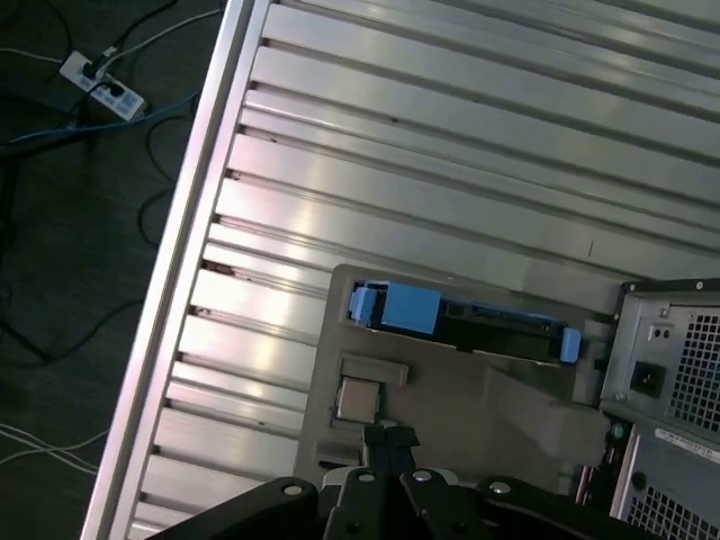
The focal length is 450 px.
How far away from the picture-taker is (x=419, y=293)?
22.0 centimetres

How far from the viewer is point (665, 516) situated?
0.903 ft

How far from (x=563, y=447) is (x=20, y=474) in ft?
4.728

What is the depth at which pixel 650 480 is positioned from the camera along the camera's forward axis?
0.294 metres

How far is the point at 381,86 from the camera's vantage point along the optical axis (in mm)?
388

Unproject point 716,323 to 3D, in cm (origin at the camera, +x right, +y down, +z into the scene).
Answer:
(24.0, 3.2, 29.5)

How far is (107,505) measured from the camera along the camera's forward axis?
36.4 centimetres

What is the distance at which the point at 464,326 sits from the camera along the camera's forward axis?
22.4 centimetres

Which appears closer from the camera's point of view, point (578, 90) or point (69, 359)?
point (578, 90)

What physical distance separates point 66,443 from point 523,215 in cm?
131.2

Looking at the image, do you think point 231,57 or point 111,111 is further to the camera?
point 111,111

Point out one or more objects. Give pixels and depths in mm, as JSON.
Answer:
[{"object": "case", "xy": [675, 371], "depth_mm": 318}, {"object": "disk", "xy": [395, 307], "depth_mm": 219}, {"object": "holder", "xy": [506, 405], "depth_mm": 327}, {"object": "power strip", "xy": [102, 89], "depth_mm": 1189}]

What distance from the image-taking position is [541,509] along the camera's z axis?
0.329 ft

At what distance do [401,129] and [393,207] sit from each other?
69 mm

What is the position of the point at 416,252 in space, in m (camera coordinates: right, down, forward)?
(0.051, -0.019, 0.382)

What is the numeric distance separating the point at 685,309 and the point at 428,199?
21.1 cm

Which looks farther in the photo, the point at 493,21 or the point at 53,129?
the point at 53,129

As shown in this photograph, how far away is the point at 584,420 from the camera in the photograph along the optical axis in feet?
0.765
